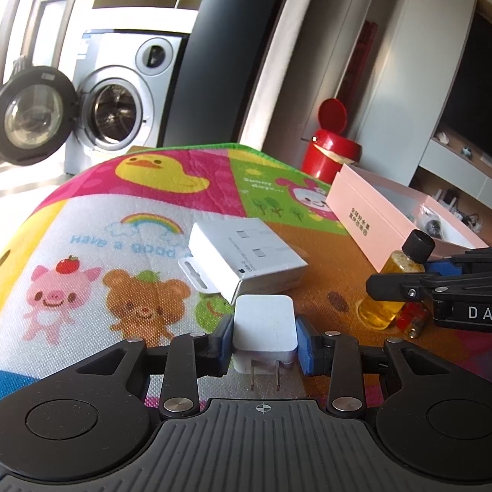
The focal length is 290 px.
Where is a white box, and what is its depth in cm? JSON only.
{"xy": [239, 257], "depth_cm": 19.7}
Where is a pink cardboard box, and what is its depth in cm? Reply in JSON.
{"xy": [372, 206], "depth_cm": 31.2}
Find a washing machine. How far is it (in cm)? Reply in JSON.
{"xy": [113, 106], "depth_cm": 118.9}
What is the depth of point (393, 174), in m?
1.600
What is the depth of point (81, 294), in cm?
14.9
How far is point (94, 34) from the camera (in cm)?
89.8
